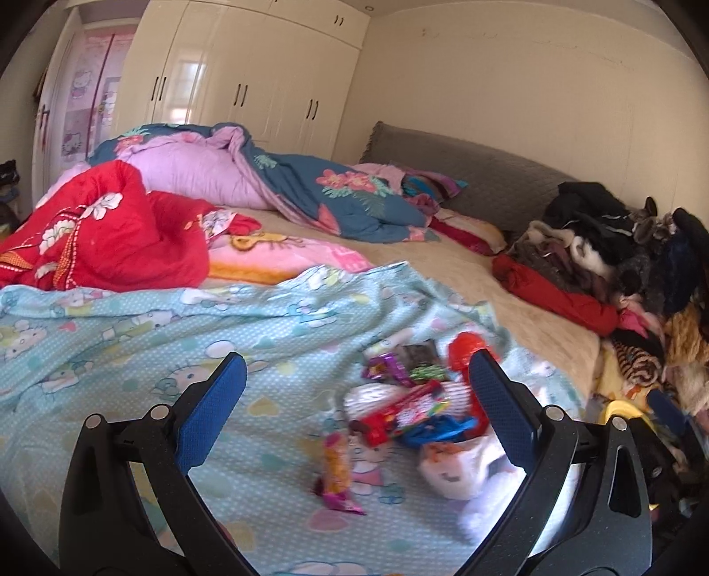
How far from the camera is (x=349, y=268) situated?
1.962ft

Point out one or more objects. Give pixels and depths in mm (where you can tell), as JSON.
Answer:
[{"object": "blue wrapper", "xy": [437, 427], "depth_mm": 240}, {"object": "crumpled red plastic bag", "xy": [465, 354]}, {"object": "orange-pink wrapper", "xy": [336, 470], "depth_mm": 180}, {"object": "yellow-rimmed bin", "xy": [620, 410]}, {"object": "red candy wrapper", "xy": [398, 414], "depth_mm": 242}, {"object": "purple wrapper", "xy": [385, 367], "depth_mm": 311}]

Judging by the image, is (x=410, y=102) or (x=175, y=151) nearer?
(x=175, y=151)

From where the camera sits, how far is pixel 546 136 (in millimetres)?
1291

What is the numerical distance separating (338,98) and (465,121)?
1.566 meters

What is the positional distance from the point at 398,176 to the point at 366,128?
1.406 metres

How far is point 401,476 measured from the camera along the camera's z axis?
211 millimetres

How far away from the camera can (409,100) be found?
204.8cm

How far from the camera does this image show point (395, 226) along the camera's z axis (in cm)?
100.1

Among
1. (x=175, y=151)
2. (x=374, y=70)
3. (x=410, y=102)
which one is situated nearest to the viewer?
(x=175, y=151)

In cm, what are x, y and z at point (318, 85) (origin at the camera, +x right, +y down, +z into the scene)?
(-38.1, -209.2, 233.4)

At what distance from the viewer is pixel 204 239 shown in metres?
0.415

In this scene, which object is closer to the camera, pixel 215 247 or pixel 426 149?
pixel 215 247

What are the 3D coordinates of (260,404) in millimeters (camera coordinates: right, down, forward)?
(-95, 125, 247)

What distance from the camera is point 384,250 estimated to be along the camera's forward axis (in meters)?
0.875

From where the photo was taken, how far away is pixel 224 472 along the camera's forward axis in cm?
16.9

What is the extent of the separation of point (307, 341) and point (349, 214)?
0.597m

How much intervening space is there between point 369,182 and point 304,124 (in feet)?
6.852
